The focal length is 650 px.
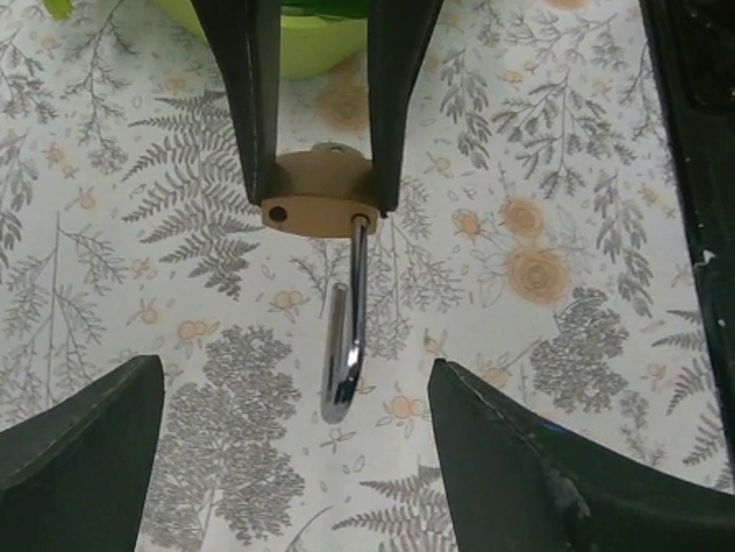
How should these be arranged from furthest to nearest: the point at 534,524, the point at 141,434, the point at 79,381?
the point at 79,381, the point at 141,434, the point at 534,524

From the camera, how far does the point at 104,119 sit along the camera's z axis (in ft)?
1.374

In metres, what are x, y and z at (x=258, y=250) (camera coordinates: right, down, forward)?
(-0.068, -0.016, 0.399)

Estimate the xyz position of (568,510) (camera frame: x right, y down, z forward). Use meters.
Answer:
(0.023, 0.027, 0.077)

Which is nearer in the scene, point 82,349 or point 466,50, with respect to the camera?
point 82,349

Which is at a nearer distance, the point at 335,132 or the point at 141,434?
the point at 141,434

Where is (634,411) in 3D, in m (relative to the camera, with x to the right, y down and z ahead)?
(0.158, 0.081, 0.398)

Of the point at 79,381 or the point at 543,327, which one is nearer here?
the point at 79,381

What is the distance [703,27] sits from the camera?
541 millimetres

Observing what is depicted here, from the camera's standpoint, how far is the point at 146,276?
14.91 inches

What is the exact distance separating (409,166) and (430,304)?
3.96 inches

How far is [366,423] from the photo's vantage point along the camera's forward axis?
1.202 ft

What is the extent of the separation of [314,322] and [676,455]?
22.6 centimetres

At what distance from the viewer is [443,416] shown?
14.0 cm

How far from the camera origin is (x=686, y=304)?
435 mm

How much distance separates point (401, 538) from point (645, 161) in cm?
31.6

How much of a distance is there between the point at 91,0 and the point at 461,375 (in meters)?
0.453

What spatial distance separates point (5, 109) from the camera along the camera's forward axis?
1.343 ft

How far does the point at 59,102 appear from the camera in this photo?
1.373 ft

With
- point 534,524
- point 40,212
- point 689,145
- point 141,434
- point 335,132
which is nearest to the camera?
point 534,524

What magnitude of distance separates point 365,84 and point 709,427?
12.38 inches

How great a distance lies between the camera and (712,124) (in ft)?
1.665

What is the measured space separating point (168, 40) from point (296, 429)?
0.293 metres
